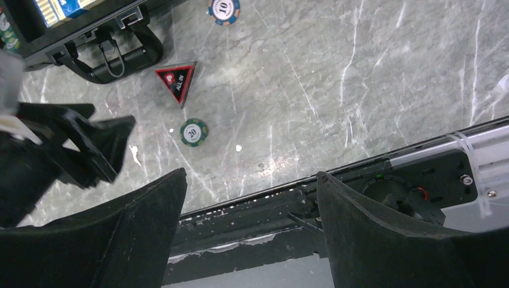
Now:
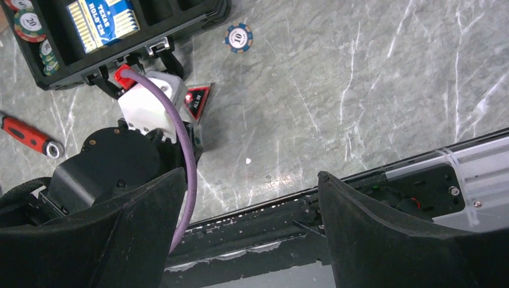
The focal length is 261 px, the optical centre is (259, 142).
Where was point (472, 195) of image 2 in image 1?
[486, 184]
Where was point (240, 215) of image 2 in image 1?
[231, 206]
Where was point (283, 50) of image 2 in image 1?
[275, 21]
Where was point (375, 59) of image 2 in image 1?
[381, 30]
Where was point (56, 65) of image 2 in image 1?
[16, 42]
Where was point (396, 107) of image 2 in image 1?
[404, 86]
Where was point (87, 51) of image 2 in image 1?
[48, 25]
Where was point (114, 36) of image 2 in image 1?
[77, 6]
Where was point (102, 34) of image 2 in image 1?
[64, 4]
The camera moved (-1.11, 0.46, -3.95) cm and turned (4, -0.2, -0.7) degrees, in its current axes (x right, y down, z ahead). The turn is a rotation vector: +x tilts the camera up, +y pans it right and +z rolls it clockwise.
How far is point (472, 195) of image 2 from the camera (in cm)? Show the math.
Match in image 1: (486, 184)
Lens distortion: small
Corrected for the turn = (486, 184) rotated by (-4, 0.2, 0.7) degrees = (490, 206)
Parallax in x = 490 - 472 = 18 px
Pixels from centre = 490 - 259 = 231 px
Depth = (focal length × move right - pixels from centre × move ahead) / parallax = (261 × (-1.11) - 231 × (-3.95)) / 18 = (-289.71 - (-912.45)) / 18 = 622.74 / 18 = 34.6 cm
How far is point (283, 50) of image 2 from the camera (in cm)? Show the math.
Match in image 1: (275, 21)
Lens distortion: small
Corrected for the turn = (275, 21) rotated by (-4, 0.2, 0.7) degrees = (277, 43)
Parallax in y = 43 - 50 = -7 px, too small to triangulate
Depth ≈ 36.2 cm
